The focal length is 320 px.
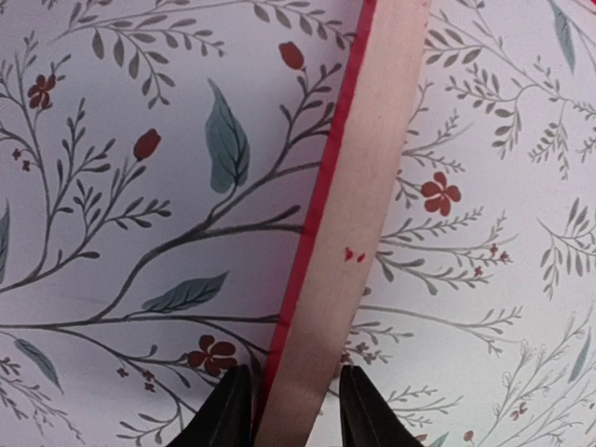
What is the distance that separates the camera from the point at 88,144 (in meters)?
0.082

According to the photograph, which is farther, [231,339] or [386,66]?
[231,339]

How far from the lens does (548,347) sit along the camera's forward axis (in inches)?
4.36

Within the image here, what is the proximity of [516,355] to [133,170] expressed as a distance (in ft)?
0.542

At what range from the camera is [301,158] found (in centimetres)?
9.0

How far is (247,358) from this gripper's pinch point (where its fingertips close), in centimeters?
1.7

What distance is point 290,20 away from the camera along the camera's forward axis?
0.278ft

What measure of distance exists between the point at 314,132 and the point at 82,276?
86mm

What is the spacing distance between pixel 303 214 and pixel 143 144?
52mm

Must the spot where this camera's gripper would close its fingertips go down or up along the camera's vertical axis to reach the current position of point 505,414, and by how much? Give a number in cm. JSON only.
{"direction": "down", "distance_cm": 4.5}

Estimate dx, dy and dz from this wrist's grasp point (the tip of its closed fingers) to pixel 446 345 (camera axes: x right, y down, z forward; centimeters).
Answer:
(5.6, -0.5, 0.9)

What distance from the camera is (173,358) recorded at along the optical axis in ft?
0.302

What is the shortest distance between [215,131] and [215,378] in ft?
0.257

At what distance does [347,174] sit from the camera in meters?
0.074

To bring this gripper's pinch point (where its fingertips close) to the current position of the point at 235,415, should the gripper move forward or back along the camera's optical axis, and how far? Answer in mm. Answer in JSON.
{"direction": "back", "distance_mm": 24}

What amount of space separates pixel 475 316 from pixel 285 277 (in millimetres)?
74

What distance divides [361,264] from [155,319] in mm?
65

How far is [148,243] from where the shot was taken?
0.287ft

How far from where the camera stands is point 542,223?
0.102 meters

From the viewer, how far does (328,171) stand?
80 millimetres

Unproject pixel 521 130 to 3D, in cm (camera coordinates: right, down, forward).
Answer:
(8.6, -3.4, 9.7)

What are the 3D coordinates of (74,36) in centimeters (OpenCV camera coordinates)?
(-7.4, -6.2, 7.7)

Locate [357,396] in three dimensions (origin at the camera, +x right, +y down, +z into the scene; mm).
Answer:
(16, 46, 73)
